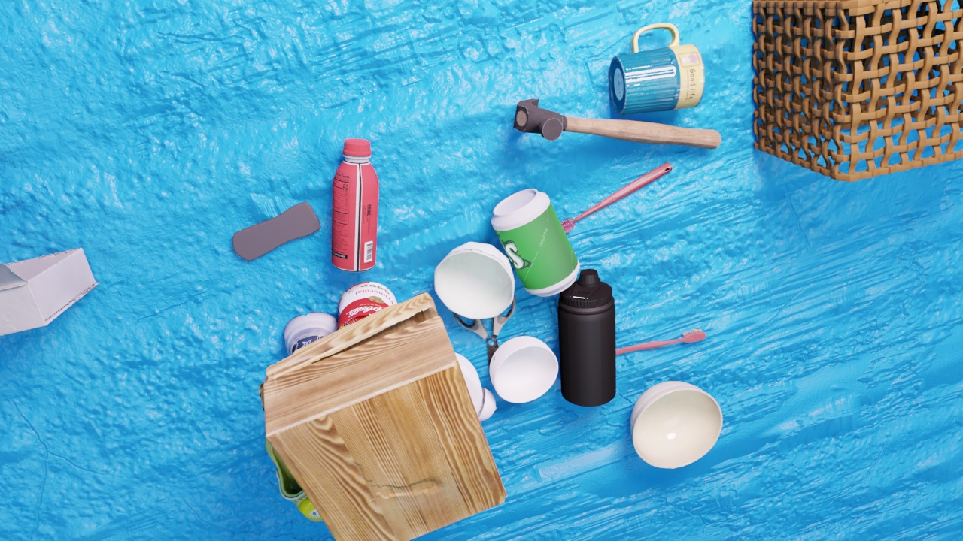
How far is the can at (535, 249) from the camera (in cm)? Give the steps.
Edges: (511, 194), (558, 293)
Physical size parallel to the image plane ≈ 15.7 cm
Apparent size = √((558 - 511)² + (293 - 194)²) = 110 px
Focal length ≈ 690 px
Depth = focal length × physical size / apparent size = 690 × 15.7 / 110 = 98.5 cm
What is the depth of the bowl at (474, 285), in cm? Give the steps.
Edges: (434, 281), (514, 281)
Physical size parallel to the image plane ≈ 11.6 cm
Apparent size = 514 - 434 = 80 px
Depth = focal length × physical size / apparent size = 690 × 11.6 / 80 = 100.0 cm
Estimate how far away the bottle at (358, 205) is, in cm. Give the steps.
Edges: (357, 138), (353, 271)
Physical size parallel to the image plane ≈ 18.2 cm
Apparent size = √((357 - 353)² + (271 - 138)²) = 133 px
Depth = focal length × physical size / apparent size = 690 × 18.2 / 133 = 94.4 cm
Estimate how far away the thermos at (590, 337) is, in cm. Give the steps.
Edges: (586, 268), (589, 406)
Physical size parallel to the image plane ≈ 21.0 cm
Apparent size = √((589 - 586)² + (406 - 268)²) = 138 px
Depth = focal length × physical size / apparent size = 690 × 21.0 / 138 = 105.0 cm
